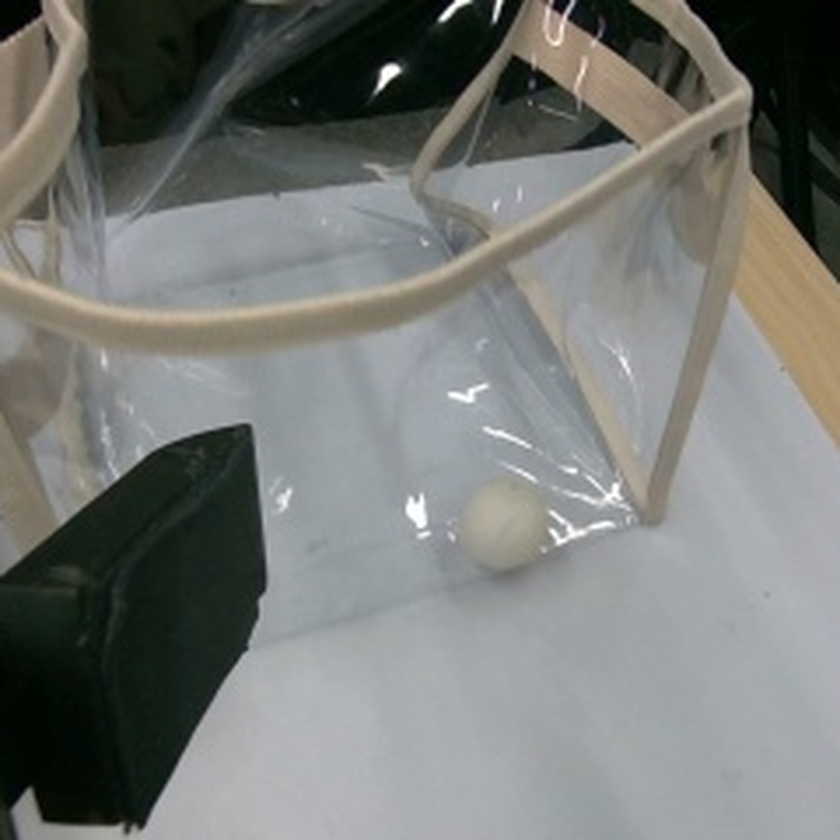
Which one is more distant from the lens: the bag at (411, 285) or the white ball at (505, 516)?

The white ball is more distant.

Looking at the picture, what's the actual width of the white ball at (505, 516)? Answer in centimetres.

roughly 4.1cm

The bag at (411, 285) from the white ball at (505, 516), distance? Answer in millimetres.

Looks like 216mm.

